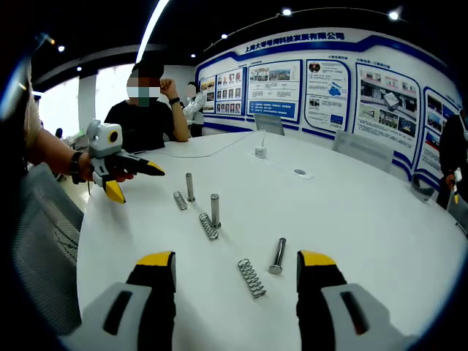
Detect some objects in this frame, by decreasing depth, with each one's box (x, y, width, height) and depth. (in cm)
gray mesh chair: [254, 114, 30, 21], 166.7 cm
white plug adapter: [255, 146, 11, 13], 54.3 cm
metal pin: [186, 173, 9, 29], 29.7 cm
metal spring: [173, 191, 14, 19], 28.4 cm
metal spring: [199, 213, 20, 27], 24.0 cm
metal pin: [211, 194, 10, 35], 22.2 cm
metal pin: [268, 238, 19, 36], 15.8 cm
metal spring: [238, 258, 28, 40], 14.5 cm

